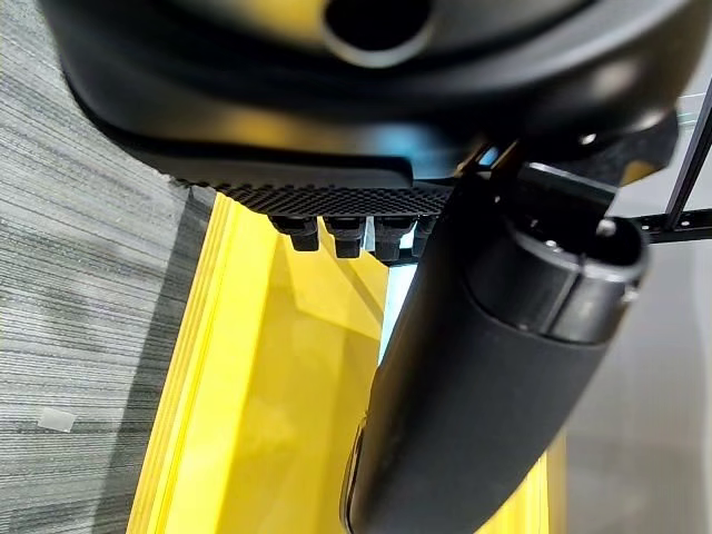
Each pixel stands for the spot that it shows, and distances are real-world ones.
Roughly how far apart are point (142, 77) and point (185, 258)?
1.960ft

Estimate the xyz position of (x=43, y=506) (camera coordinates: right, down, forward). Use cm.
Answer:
(-41.9, 28.9, 41.7)

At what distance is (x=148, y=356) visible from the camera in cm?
51.8

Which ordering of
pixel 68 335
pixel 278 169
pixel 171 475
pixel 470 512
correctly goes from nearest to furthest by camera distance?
pixel 278 169 < pixel 470 512 < pixel 171 475 < pixel 68 335

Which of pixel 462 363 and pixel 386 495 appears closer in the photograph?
pixel 462 363

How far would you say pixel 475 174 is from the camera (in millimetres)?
63

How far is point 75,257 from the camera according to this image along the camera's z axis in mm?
452

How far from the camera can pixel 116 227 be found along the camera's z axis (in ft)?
1.622

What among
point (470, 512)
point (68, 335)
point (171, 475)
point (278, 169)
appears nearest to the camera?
point (278, 169)

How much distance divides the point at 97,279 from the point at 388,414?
553 mm

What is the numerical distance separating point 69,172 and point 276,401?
0.422m

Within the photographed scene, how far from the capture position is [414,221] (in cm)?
13.8

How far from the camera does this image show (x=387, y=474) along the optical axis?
0.278ft

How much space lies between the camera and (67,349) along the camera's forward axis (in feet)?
1.457

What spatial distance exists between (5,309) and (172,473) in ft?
0.928

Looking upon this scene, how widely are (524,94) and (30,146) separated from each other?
60.6cm

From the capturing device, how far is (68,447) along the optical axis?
441mm

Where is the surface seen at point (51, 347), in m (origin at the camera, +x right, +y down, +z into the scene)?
(-0.413, 0.087, 0.431)

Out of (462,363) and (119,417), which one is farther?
(119,417)

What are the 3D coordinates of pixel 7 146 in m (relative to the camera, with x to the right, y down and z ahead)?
(-0.446, -0.163, 0.402)

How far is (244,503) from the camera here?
0.448 metres

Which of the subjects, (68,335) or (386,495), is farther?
(68,335)

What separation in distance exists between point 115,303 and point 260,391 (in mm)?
248
